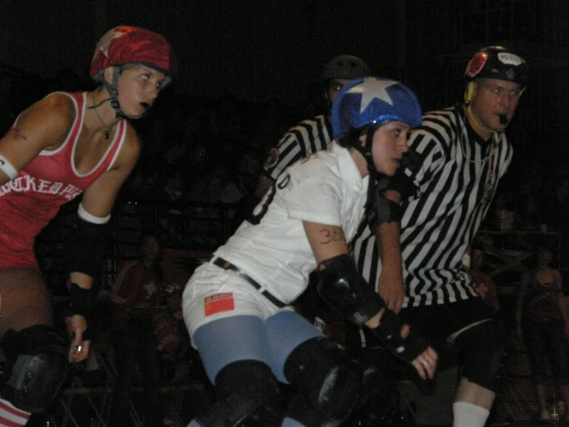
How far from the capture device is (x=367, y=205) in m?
6.24

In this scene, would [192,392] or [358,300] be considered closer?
[358,300]

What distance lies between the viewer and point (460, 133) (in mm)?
7871

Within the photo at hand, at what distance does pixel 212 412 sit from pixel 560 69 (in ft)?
78.6

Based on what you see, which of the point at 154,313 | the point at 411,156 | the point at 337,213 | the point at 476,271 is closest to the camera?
the point at 337,213

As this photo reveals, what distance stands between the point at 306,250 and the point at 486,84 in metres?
2.23

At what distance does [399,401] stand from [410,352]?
24.2 feet

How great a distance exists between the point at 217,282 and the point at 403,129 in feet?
2.69

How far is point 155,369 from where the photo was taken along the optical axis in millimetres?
12437

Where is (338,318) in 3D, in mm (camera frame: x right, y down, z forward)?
(367, 715, 13078)

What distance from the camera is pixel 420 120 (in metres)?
6.14

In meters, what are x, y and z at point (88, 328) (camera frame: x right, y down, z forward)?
(-0.72, 0.42, 7.04)

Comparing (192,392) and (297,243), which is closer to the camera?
(297,243)

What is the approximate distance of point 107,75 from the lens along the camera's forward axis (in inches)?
260

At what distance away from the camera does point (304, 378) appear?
5.59 metres

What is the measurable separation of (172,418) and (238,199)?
5277 millimetres

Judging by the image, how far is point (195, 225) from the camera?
1755cm

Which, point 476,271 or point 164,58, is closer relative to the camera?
point 164,58

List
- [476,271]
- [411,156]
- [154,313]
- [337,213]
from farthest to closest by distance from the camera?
[476,271] > [154,313] > [411,156] > [337,213]

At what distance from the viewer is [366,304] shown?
222 inches

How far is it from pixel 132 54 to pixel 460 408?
1902 millimetres

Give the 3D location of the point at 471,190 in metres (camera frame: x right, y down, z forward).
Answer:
(0.77, -0.09, 7.88)

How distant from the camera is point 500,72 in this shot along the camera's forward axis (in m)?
7.72
